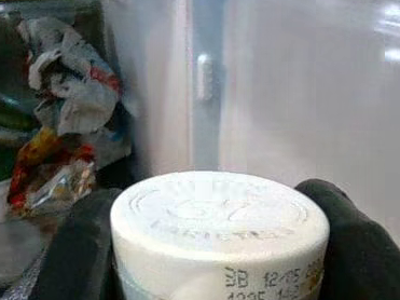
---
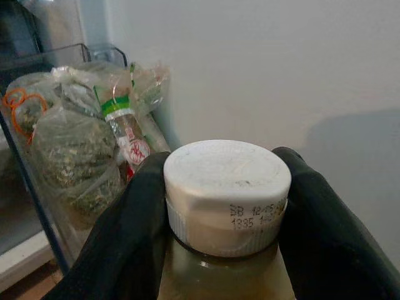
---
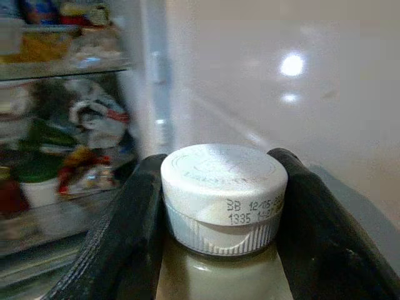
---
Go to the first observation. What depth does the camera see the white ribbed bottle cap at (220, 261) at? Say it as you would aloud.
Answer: Six centimetres
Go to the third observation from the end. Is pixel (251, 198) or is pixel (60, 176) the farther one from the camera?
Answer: Pixel (60, 176)
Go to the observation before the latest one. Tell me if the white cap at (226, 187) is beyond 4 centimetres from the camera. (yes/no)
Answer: Yes
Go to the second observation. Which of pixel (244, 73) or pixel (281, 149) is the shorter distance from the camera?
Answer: Pixel (281, 149)
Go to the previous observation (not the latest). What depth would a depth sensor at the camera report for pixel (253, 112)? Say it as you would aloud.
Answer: Seventeen centimetres
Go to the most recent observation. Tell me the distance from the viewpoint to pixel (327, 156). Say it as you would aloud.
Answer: Ten centimetres
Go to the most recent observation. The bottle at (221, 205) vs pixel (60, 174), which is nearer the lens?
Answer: The bottle at (221, 205)
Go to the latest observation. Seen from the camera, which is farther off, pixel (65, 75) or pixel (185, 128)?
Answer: Pixel (65, 75)
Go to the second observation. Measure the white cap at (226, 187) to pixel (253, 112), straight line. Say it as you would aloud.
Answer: Eleven centimetres
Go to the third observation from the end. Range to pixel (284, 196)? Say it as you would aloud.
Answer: Eight centimetres
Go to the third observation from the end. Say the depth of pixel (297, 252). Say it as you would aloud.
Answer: Six centimetres
